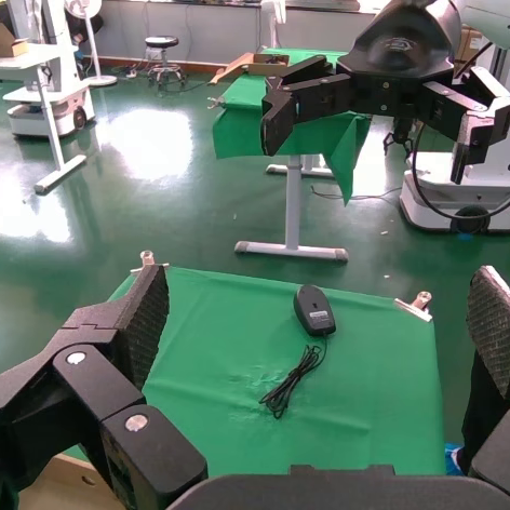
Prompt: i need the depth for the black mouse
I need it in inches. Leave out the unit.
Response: 32.8

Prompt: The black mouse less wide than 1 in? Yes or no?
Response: no

